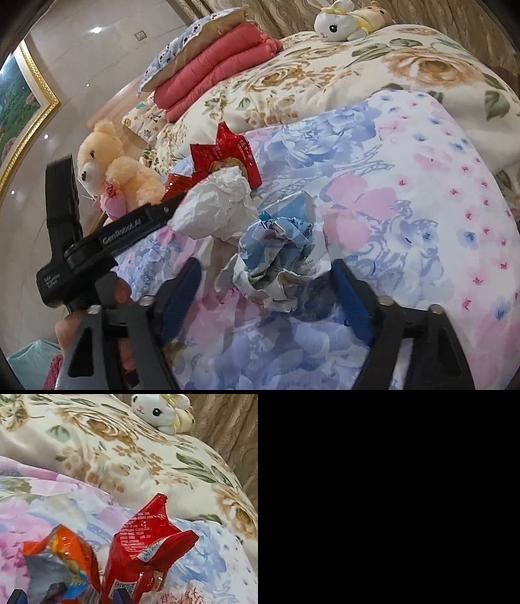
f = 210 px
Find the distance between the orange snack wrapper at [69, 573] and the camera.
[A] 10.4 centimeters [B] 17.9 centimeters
A
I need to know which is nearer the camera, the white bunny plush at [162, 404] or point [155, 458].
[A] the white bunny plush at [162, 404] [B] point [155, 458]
B
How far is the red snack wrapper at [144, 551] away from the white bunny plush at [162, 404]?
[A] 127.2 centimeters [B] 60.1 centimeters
B
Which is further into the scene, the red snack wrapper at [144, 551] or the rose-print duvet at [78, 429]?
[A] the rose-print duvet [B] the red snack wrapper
A
